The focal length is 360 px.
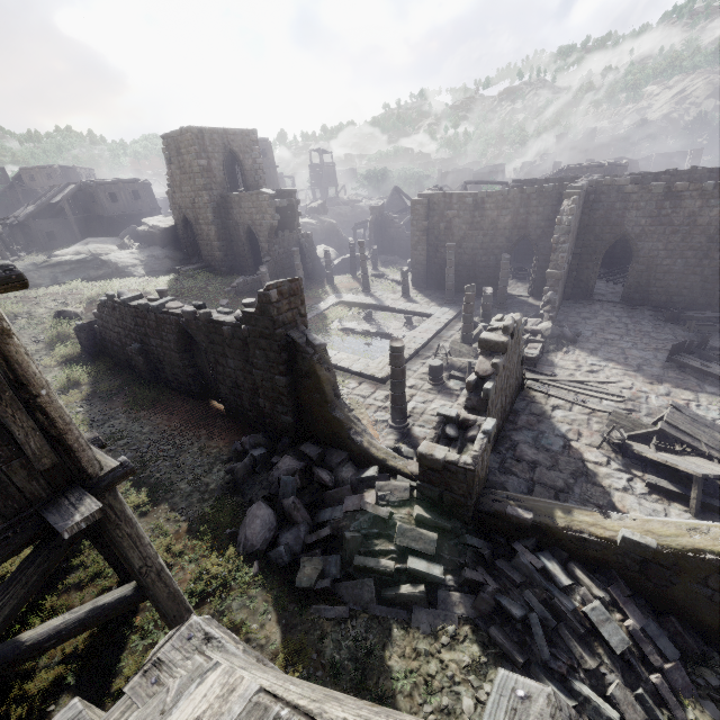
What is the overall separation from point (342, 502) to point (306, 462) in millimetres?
1662

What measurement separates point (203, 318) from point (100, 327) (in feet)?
30.5

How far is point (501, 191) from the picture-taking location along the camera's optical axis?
23031mm

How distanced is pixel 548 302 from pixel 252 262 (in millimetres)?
22165

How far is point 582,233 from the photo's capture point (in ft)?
69.8

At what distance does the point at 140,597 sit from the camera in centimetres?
577

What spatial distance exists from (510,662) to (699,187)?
2317 cm

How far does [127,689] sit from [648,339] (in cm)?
2241

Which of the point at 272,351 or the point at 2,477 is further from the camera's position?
the point at 272,351

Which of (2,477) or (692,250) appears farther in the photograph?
(692,250)

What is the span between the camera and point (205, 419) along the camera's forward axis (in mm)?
13812

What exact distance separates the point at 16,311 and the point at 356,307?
20526 millimetres

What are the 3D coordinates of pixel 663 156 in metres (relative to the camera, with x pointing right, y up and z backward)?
(52.90, 35.43, -62.81)

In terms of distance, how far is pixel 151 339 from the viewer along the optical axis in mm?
14797

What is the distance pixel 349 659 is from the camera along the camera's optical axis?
6.61 metres

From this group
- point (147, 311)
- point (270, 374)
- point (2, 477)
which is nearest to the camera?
point (2, 477)

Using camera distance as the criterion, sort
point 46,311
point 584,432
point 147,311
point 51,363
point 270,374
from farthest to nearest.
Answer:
point 46,311 > point 51,363 > point 147,311 > point 584,432 > point 270,374

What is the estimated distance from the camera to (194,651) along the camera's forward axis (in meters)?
1.84

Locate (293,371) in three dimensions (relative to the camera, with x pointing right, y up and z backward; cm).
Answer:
(-195, -34, -1050)

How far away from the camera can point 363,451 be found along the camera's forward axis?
1009 centimetres

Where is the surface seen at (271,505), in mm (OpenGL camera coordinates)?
(-2350, -3876, -9578)

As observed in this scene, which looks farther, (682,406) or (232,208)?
(232,208)

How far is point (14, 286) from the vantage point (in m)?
3.88
